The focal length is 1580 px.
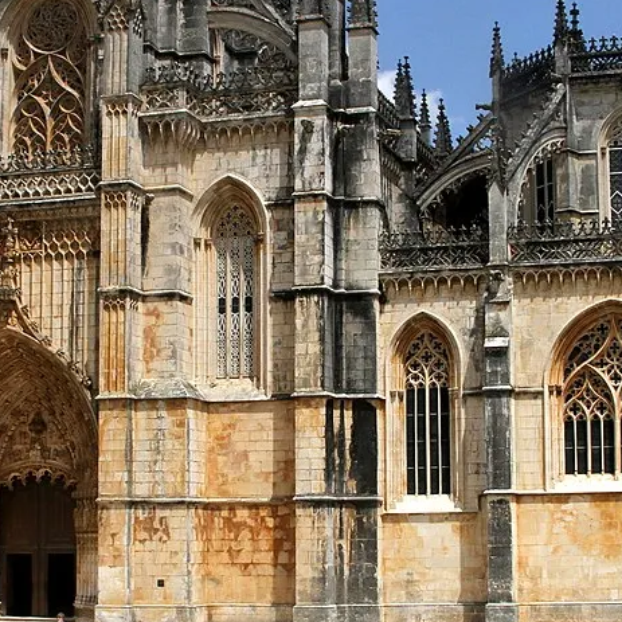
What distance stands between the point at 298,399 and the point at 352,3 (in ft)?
30.6

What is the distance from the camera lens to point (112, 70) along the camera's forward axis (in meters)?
35.3

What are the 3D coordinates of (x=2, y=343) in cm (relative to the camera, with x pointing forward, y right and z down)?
(3595, -708, 74)

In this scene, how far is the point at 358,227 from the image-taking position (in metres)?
34.9

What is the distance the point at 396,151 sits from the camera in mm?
42000

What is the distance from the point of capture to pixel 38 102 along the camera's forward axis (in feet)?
127

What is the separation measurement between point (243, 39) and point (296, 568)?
15210 mm

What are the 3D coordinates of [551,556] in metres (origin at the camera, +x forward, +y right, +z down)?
(33.69, 5.09, 5.20)

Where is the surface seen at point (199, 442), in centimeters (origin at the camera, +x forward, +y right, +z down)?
(3443, -244, 287)

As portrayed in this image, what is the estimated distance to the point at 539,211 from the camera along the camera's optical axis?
43413 millimetres

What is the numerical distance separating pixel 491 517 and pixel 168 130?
11.0 meters

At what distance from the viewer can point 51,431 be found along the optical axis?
121 feet

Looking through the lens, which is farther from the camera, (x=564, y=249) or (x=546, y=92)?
(x=546, y=92)

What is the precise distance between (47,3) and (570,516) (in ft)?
58.1

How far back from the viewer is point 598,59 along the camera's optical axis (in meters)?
43.7

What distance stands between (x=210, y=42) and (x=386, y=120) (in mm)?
6584

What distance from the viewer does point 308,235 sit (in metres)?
34.2

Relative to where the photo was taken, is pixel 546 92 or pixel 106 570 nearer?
pixel 106 570

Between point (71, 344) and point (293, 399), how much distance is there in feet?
17.6

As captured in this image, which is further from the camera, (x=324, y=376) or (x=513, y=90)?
(x=513, y=90)

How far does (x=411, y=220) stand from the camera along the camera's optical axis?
41.3 metres
